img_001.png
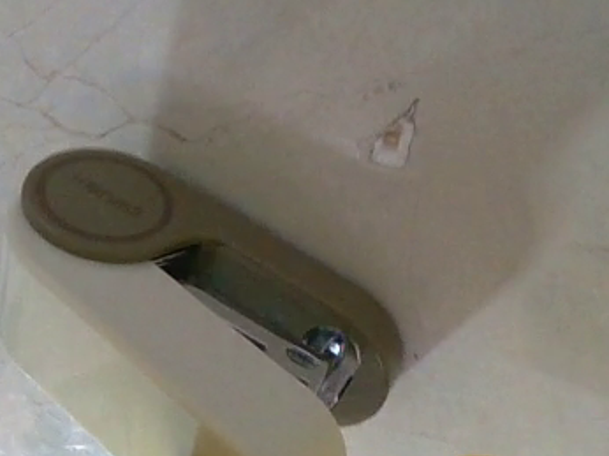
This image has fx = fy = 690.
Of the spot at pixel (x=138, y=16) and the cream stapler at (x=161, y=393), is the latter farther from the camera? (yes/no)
No

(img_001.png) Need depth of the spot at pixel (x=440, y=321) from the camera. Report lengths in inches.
4.3 in

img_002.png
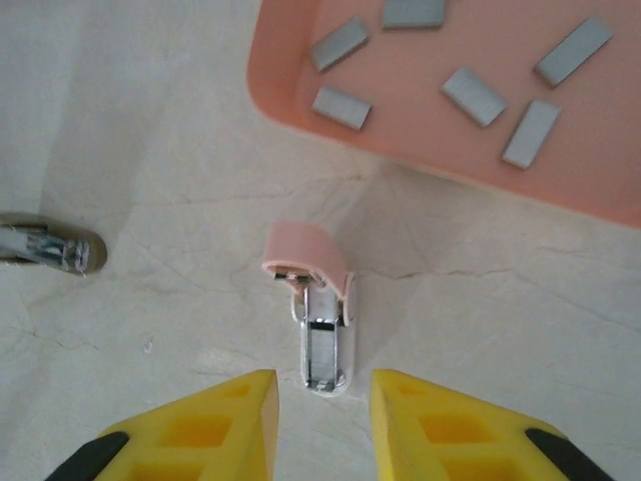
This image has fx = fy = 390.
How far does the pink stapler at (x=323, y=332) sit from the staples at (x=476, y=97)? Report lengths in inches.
5.0 in

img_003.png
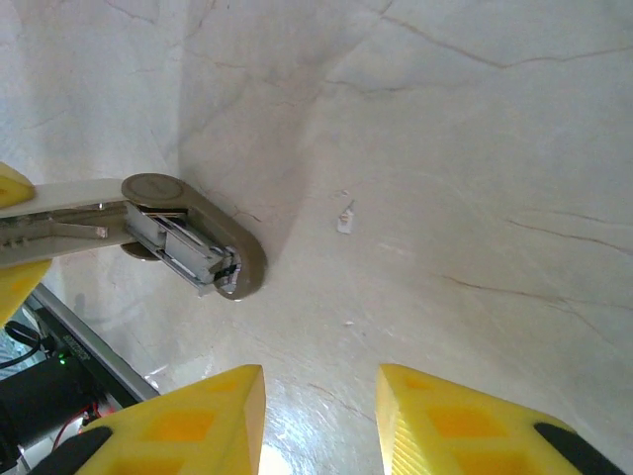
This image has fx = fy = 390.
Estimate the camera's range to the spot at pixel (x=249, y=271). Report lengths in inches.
5.5 in

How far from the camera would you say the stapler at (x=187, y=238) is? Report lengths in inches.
5.5 in

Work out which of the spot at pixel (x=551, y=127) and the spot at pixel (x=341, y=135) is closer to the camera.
The spot at pixel (x=551, y=127)

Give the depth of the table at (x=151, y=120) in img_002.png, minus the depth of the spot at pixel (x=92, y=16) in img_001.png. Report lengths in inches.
4.3 in

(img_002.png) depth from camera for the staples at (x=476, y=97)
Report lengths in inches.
6.8 in

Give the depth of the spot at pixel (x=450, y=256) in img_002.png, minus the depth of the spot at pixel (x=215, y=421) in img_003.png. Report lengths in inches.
4.8 in

